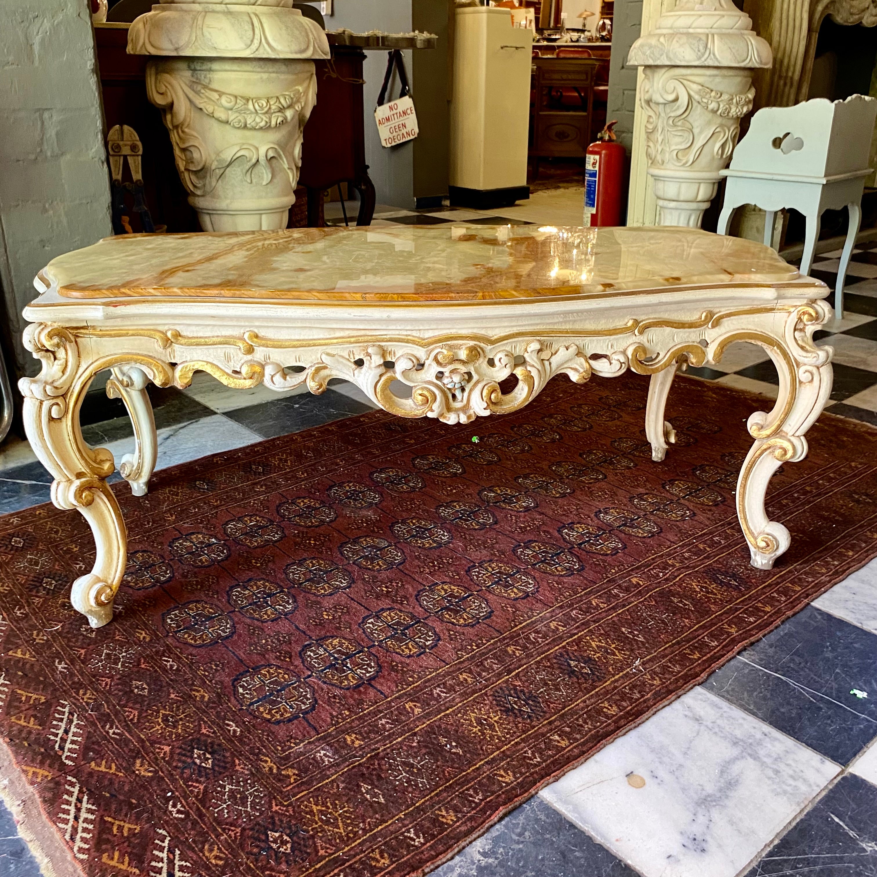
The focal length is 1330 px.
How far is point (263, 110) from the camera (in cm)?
299.6
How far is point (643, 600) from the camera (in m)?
2.14
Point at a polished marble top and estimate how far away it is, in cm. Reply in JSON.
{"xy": [410, 266], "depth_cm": 209.1}
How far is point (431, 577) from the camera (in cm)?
219.6
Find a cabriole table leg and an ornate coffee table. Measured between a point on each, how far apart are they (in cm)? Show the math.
Cabriole table leg: at (79, 458), depth ≈ 198.2 cm
Ornate coffee table: at (406, 335), depth ≈ 195.0 cm
Difference across the image ≈ 52.0 cm
Depth difference = 198.2 - 195.0 = 3.2 cm
Straight-line distance = sqrt(difference across the image^2 + depth difference^2) = sqrt(52.0^2 + 3.2^2) = 52.1 cm
